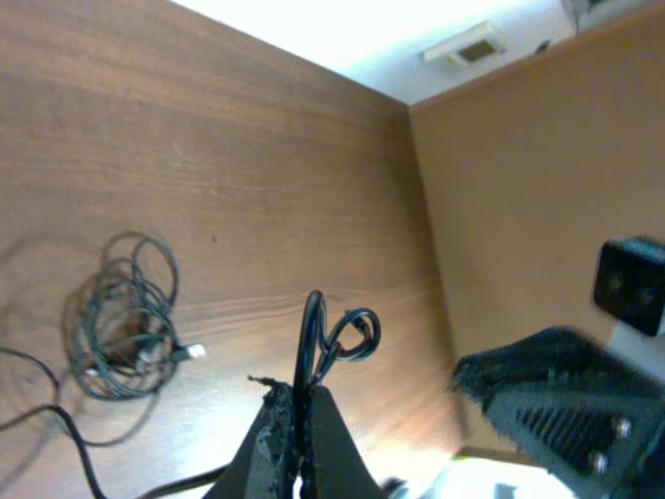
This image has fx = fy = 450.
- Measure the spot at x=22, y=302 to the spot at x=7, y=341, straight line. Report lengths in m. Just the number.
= 0.033
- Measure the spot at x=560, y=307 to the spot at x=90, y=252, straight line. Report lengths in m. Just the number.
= 0.865
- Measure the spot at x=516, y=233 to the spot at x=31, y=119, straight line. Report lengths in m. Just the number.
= 0.884
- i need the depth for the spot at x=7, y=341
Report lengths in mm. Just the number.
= 348
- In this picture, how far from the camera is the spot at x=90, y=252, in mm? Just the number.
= 415
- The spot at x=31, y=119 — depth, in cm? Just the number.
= 39.2
